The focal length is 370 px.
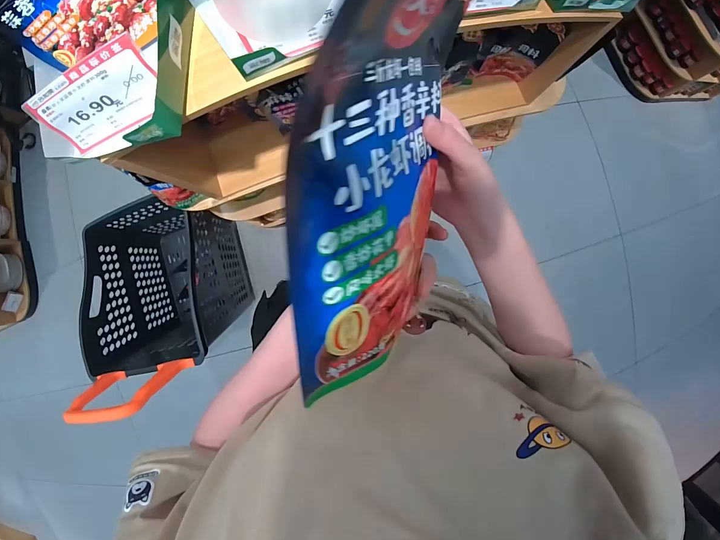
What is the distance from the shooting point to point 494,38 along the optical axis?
20.52 inches

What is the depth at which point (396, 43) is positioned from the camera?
14.9 centimetres

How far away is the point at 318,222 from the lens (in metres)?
0.145

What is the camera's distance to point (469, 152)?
0.225m

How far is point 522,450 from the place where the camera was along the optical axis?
18.4cm

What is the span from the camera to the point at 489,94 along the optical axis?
69.7 centimetres

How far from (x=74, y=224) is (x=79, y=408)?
1350mm

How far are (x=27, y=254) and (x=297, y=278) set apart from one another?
2.234m

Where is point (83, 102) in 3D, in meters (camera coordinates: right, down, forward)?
(-0.266, -0.176, 0.264)

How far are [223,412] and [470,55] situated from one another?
0.606m

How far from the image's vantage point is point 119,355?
0.930 m

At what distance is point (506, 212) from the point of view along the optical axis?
0.277m

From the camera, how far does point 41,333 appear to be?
1.421 metres

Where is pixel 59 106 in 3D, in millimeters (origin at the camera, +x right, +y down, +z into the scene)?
(-290, -172, 251)

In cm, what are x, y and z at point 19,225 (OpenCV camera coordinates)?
(-195.7, -30.0, 145.8)

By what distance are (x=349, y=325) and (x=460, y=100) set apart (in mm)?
661
